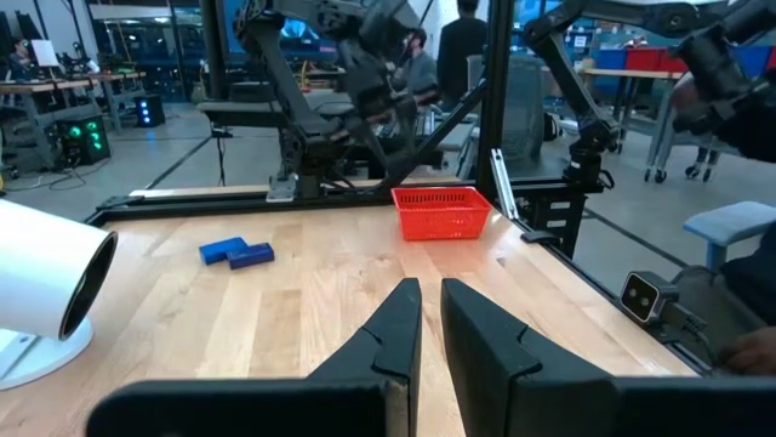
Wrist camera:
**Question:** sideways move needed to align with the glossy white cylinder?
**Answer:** For the glossy white cylinder: 29.4 centimeters to the left.

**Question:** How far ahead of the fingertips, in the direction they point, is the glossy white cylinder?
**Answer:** The glossy white cylinder: 20.4 centimeters.

